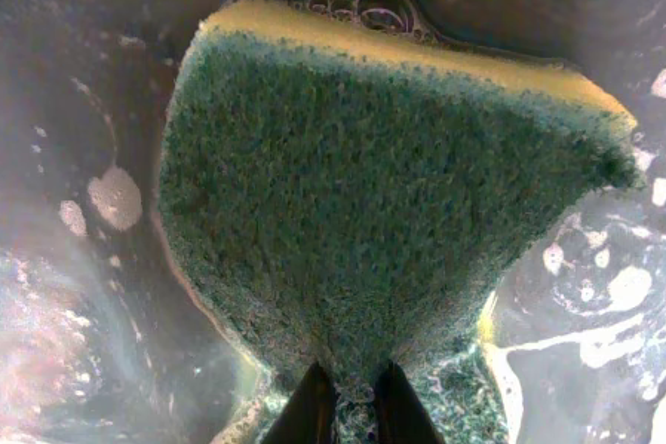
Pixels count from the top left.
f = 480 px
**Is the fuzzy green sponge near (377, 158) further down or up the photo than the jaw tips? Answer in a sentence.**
The fuzzy green sponge near (377, 158) is further up in the photo.

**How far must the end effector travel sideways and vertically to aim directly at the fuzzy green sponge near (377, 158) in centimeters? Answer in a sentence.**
The alignment correction needed for the fuzzy green sponge in the gripper's frame is 0 centimeters to the right and 5 centimeters up.

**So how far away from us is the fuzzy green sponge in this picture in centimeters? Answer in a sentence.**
The distance from the camera to the fuzzy green sponge is 8 centimeters.

